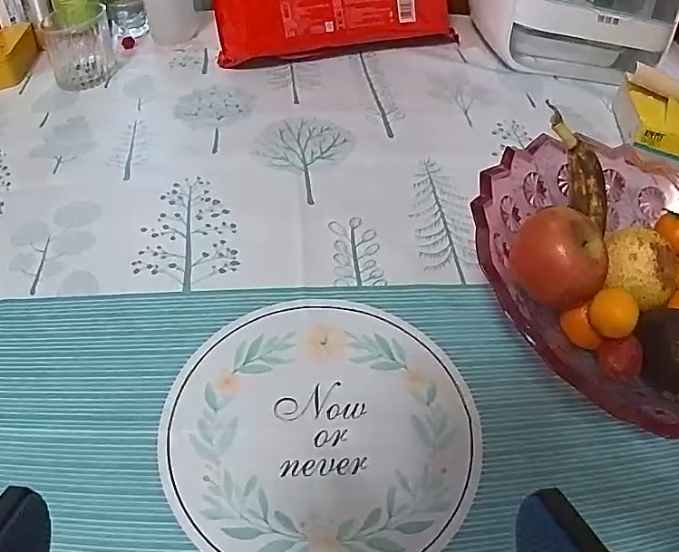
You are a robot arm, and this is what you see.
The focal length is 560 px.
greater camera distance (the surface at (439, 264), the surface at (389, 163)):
The surface at (389, 163).
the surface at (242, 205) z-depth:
45.7 cm.
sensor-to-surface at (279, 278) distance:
41.0 cm.
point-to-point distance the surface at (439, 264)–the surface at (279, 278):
12.3 cm.
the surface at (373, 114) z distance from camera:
55.3 cm.
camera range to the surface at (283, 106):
55.5 cm.
